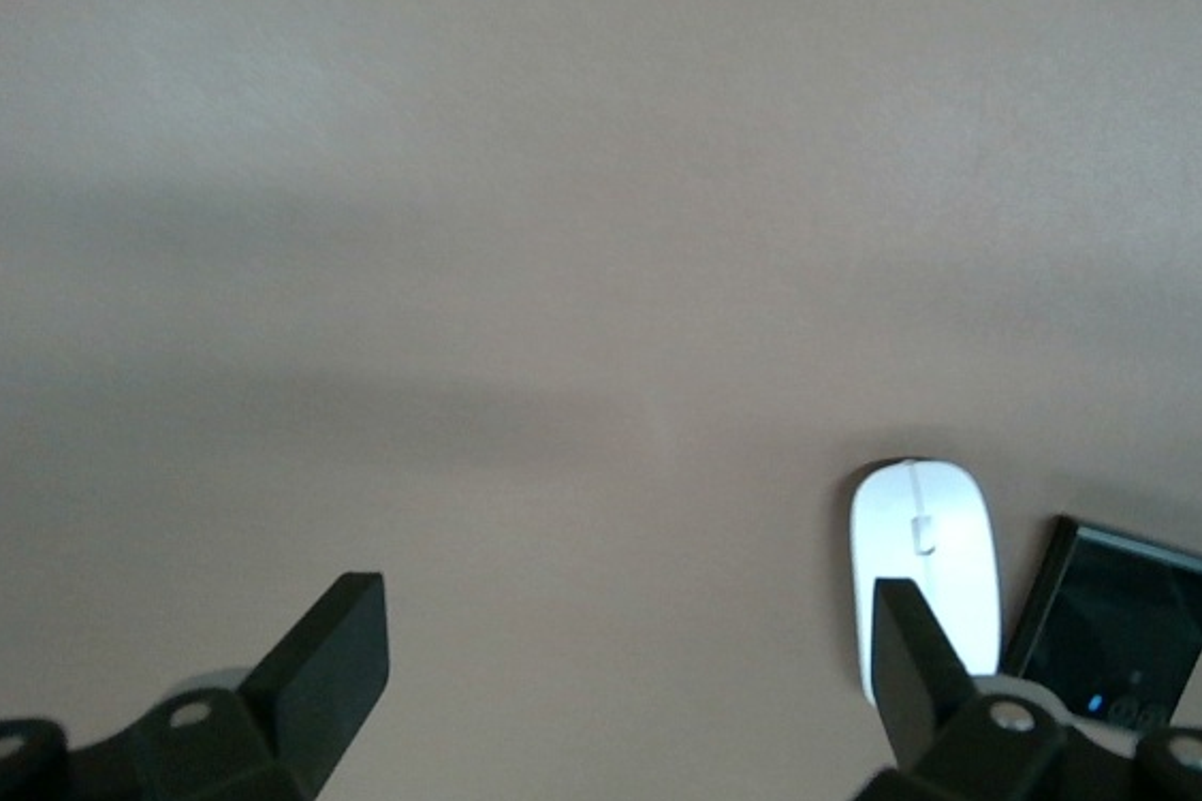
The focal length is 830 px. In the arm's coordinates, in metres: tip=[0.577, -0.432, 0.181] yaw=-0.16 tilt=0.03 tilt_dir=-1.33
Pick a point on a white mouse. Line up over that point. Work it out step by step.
White mouse: at (919, 513)
Spot straight below the gripper: (652, 410)
Gap right in the image: about 0.106 m
Gap up in the image: about -0.040 m
Image right, in the arm's axes = (cos(yaw), sin(yaw)) = (cos(-0.16), sin(-0.16)) = (0.987, -0.159)
Image up, in the arm's axes = (-sin(yaw), cos(yaw)) = (0.159, 0.987)
Move = gap right * image right + gap up * image up = 0.106 * (0.987, -0.159) + (-0.040) * (0.159, 0.987) = (0.098, -0.056) m
New position = tip + move = (0.577, -0.432) + (0.098, -0.056) = (0.675, -0.488) m
Distance to move = sqrt(0.098^2 + (-0.056)^2) = 0.113 m
Lined up before moving (within 0.02 m)? 0.113 >= 0.02, so no
